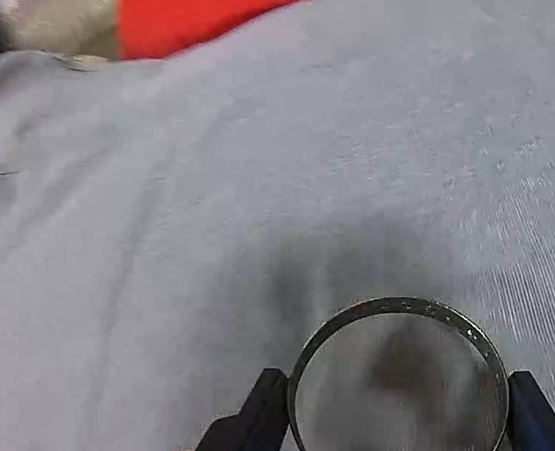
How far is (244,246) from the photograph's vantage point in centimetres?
20.7

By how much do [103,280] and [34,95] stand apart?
34.3 cm

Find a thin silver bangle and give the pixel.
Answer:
[420,310]

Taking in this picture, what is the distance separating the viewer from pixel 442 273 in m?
0.156

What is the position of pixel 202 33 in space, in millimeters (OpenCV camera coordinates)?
(-103, -233, 503)

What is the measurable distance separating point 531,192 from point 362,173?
0.080 meters

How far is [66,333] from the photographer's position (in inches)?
9.02

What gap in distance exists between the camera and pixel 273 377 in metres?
0.112

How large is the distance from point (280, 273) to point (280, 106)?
0.430ft

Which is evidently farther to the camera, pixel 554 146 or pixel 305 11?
pixel 305 11

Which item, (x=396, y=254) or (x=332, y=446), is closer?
(x=332, y=446)

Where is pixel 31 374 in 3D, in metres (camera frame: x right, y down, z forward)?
(-0.153, 0.081, 0.224)

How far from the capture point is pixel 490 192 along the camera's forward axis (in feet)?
0.558

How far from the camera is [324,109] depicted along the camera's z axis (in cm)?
25.4

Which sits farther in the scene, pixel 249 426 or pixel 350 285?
pixel 350 285

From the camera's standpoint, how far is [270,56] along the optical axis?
33.6cm

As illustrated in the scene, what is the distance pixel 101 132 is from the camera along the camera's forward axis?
1.212 ft

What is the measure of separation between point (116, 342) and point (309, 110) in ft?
0.553
